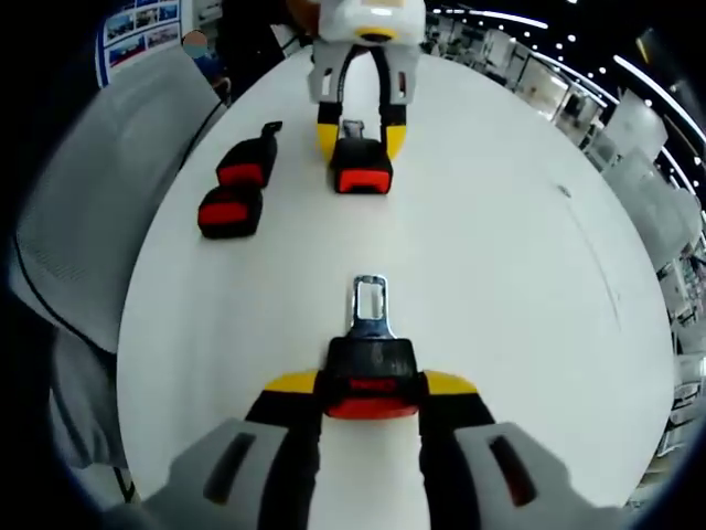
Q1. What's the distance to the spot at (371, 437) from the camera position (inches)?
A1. 4.4

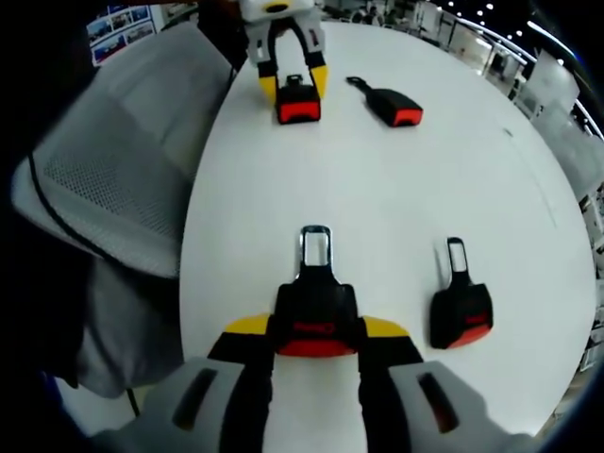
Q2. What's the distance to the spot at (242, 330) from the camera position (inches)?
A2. 3.3

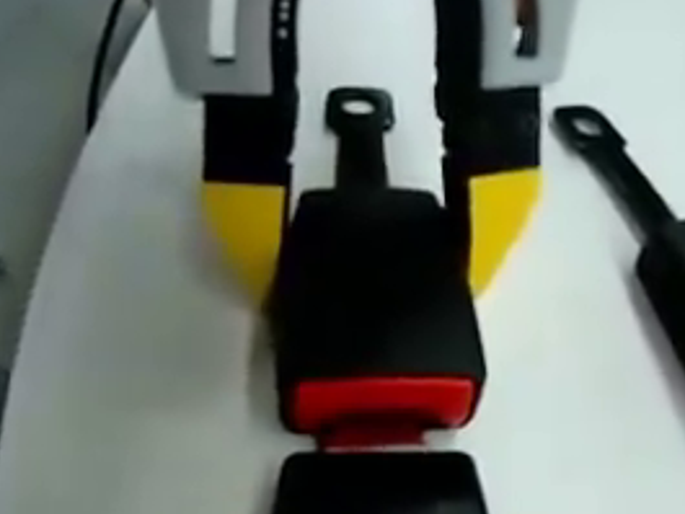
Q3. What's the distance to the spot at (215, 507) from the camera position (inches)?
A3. 5.1

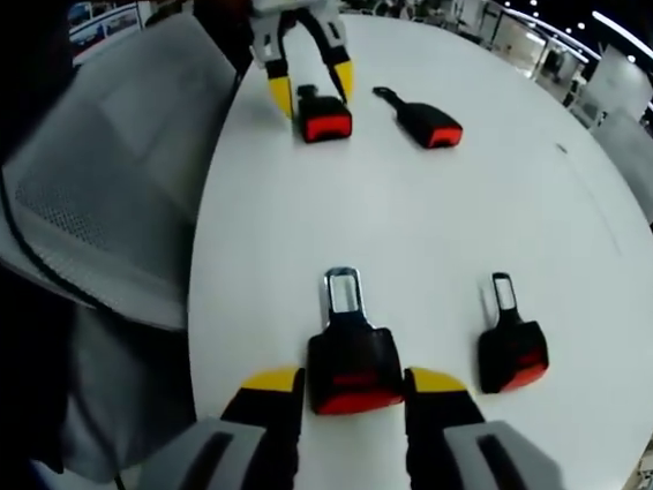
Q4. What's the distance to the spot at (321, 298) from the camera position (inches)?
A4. 6.1

